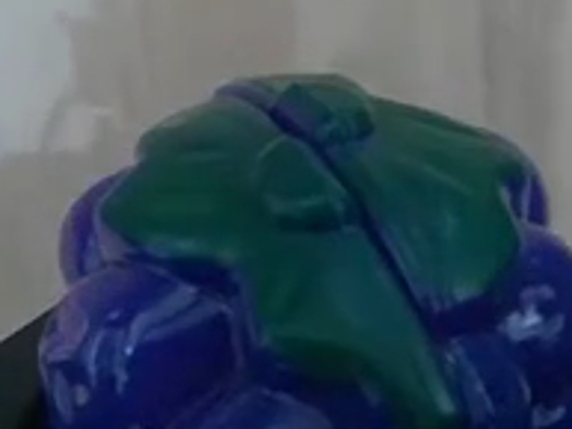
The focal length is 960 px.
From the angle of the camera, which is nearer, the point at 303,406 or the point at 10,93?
the point at 303,406

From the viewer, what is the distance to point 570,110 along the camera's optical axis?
0.141 metres

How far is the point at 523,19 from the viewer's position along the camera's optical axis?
138 mm

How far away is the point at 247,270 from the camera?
0.236ft

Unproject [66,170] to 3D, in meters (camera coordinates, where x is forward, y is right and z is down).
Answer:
(0.133, -0.031, -0.006)

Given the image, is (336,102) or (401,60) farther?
(401,60)

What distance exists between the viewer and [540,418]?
0.075 m

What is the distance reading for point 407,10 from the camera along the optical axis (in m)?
0.136

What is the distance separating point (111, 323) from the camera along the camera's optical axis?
72 mm

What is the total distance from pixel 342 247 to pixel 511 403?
1.7 cm

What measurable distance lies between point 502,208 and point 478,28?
65 mm

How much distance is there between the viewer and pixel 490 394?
71 mm

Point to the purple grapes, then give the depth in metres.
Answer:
(300, 380), 0.068 metres

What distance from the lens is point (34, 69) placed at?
0.130 metres

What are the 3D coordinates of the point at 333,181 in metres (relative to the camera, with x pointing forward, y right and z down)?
(0.076, 0.004, -0.003)
